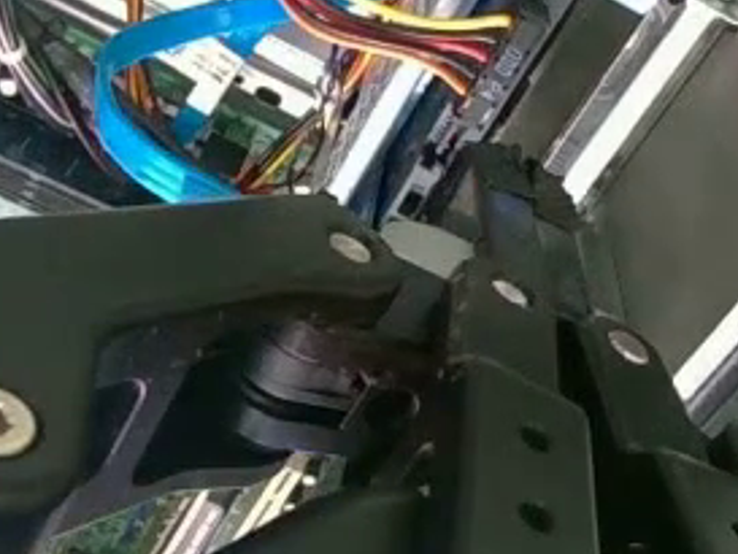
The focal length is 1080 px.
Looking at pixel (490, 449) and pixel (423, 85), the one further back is pixel (423, 85).
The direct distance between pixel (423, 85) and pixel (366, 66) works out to 5.7 centimetres.
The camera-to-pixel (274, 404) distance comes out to 10.9 centimetres.
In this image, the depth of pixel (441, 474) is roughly 8.5 centimetres.
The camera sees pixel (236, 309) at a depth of 9.8 centimetres.
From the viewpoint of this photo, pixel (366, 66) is 26.5 centimetres away.
